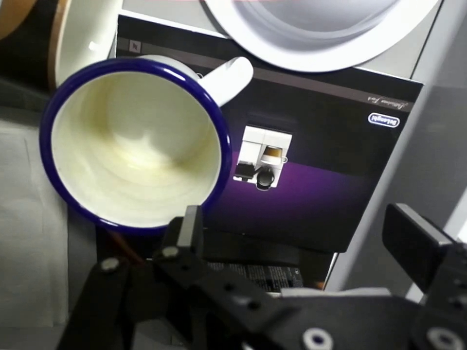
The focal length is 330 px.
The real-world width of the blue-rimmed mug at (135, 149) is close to 9 centimeters.
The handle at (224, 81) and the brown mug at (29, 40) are 8 centimeters apart.
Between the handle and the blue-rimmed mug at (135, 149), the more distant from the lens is the blue-rimmed mug.
